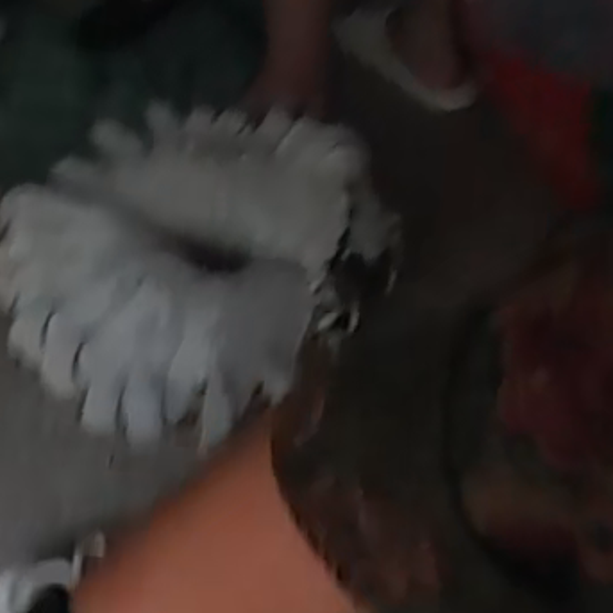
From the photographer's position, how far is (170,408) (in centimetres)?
105.4

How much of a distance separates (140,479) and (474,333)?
0.743 m

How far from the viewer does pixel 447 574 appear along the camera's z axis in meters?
0.360

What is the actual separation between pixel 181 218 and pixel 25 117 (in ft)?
0.962

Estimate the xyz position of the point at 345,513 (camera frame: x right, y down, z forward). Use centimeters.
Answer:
(1.4, 7.3, 35.8)

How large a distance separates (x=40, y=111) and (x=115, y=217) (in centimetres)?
27.3

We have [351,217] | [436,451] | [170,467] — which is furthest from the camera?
[351,217]

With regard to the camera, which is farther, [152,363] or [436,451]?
[152,363]

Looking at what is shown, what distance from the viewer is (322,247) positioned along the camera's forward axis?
42.94 inches

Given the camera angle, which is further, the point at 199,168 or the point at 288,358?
the point at 199,168

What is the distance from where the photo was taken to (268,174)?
112.0 centimetres

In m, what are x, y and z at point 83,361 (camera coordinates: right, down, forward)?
(-0.227, 0.056, 1.016)

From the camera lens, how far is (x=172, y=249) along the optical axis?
3.504 feet

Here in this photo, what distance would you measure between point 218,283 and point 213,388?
0.118m

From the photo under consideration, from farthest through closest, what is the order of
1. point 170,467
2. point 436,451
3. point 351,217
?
1. point 351,217
2. point 170,467
3. point 436,451

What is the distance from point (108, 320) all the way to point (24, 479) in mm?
180

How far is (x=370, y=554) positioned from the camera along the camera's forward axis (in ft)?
1.189

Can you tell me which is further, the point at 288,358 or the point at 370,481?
the point at 288,358

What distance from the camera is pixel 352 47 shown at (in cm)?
154.6

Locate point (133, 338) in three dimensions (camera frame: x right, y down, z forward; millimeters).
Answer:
(-177, 33, 1019)

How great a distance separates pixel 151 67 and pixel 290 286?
2.117 feet

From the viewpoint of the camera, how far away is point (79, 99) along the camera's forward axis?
59.26 inches

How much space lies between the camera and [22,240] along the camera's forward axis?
1070 millimetres
